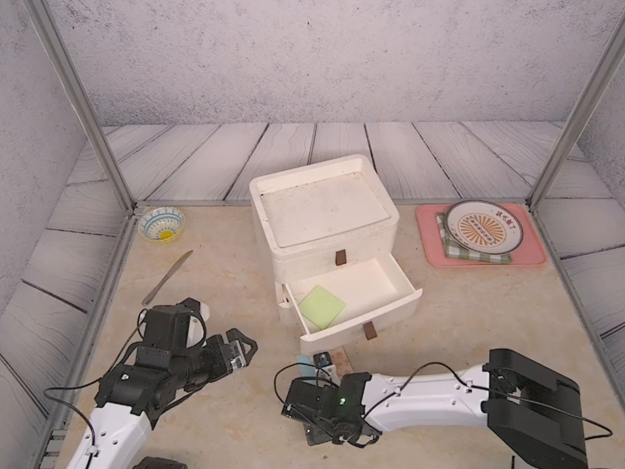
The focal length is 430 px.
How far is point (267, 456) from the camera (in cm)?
81.2
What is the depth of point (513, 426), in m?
0.44
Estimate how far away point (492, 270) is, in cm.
107.9
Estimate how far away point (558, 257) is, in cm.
116.6
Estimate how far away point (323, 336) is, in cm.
81.1
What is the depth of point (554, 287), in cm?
105.4
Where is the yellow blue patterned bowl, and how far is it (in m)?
(160, 224), 1.170 m
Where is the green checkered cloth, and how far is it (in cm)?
(452, 249), 110.4 cm
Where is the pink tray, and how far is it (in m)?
(530, 251), 1.112 m
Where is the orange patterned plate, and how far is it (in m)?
(487, 227), 1.160 m
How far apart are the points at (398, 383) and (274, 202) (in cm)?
47.8
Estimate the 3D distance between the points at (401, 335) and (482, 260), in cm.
30.2
